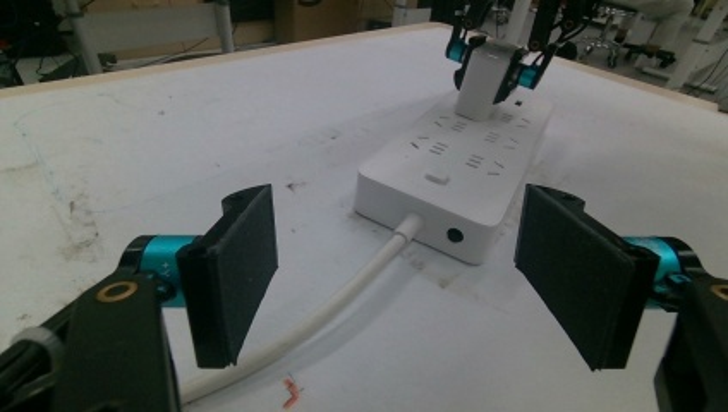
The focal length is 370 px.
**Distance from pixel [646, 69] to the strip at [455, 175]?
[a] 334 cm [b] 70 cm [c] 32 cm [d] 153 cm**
a

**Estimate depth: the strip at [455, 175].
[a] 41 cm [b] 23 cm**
b

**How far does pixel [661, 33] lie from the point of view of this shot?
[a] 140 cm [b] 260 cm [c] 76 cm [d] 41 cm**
b

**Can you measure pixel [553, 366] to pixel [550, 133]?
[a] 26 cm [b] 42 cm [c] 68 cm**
a

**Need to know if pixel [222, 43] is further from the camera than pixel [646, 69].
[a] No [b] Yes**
a

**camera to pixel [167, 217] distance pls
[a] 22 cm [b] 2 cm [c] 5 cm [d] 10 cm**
a

